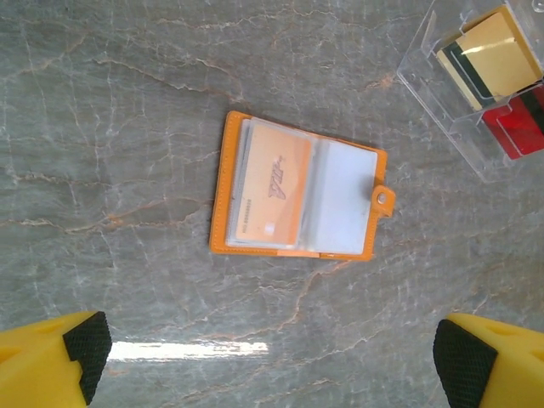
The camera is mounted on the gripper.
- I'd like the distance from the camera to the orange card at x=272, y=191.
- It's about 0.258 m away.
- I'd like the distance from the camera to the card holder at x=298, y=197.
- It's about 0.269 m away.
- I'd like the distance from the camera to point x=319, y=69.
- It's about 0.283 m away.
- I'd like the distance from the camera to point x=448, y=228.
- It's about 0.383 m away.
